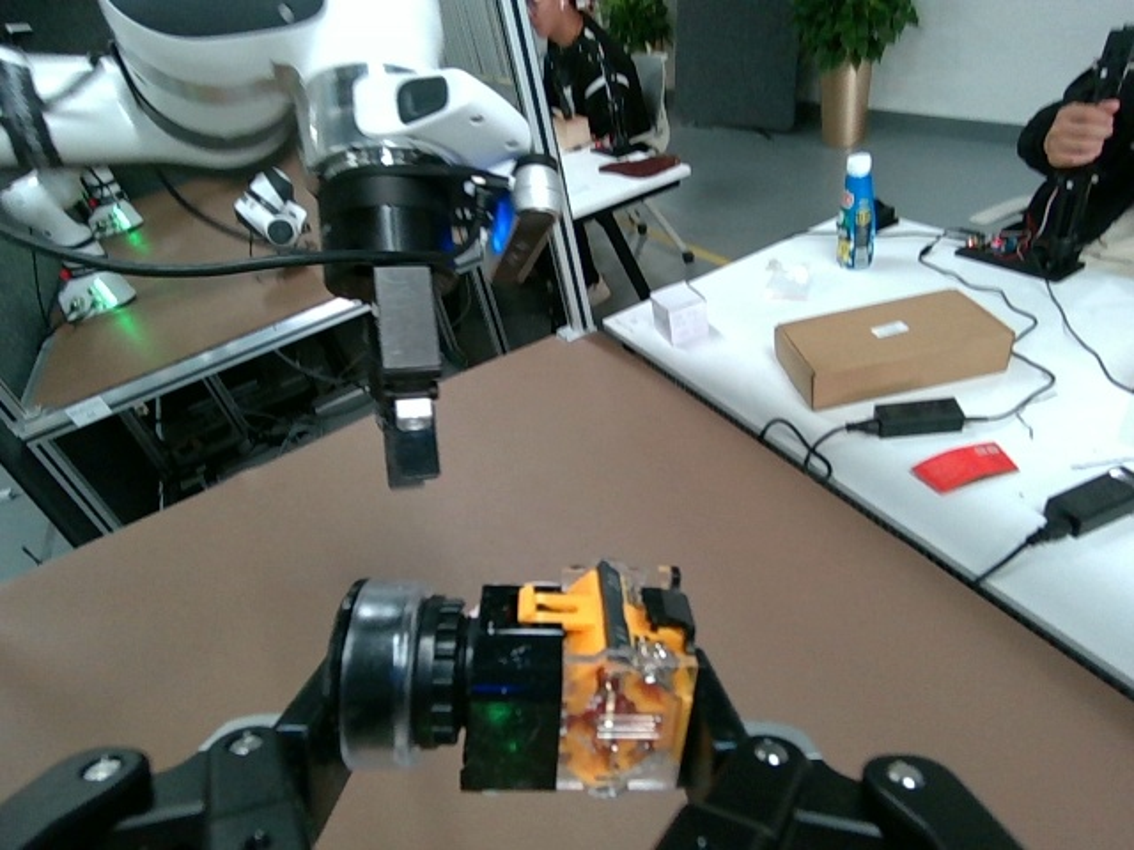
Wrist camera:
For the white box located at (679, 305), the width is 0.10 m.
The z-distance from the camera to the white box located at (679, 305) is 1.27 m.
